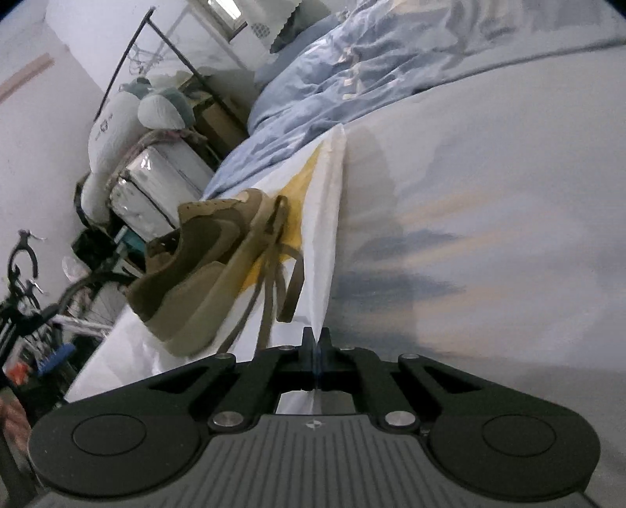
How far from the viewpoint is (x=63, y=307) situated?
97.4 cm

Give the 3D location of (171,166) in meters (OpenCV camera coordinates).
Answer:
(-0.574, -0.404, 1.049)

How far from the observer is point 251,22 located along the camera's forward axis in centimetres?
93.2

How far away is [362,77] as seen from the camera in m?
0.56

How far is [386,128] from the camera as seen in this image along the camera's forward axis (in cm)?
32.1

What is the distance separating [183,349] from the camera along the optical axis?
224mm

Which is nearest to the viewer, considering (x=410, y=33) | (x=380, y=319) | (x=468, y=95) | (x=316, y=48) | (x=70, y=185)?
(x=380, y=319)

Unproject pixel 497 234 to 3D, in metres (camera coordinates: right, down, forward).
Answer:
(0.095, -0.016, 0.129)

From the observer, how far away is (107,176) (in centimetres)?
106.2

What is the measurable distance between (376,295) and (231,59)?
5.161 ft

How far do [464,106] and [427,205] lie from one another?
0.16 meters

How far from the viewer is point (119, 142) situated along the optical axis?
3.298ft

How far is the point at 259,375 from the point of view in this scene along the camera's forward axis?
0.253ft

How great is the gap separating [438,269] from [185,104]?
1.17 meters

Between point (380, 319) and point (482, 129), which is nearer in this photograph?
point (380, 319)

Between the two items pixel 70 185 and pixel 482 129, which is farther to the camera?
pixel 70 185

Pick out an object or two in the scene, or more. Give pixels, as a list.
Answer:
- olive-brown sneaker (195,266)

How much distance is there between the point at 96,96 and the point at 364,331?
2.55m
